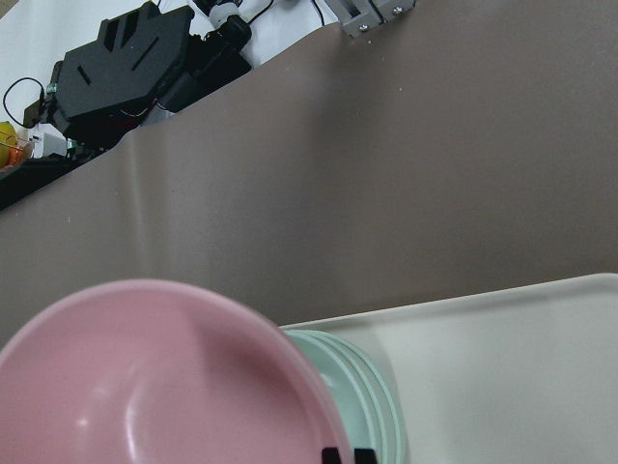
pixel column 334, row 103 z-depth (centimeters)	42.4
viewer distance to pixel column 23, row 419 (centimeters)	18.9
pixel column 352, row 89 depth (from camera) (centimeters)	41.5
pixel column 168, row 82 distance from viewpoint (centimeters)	54.3
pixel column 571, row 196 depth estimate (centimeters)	30.2
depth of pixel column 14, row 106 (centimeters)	104.4
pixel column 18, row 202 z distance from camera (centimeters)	73.0
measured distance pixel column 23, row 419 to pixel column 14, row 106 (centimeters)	109.3
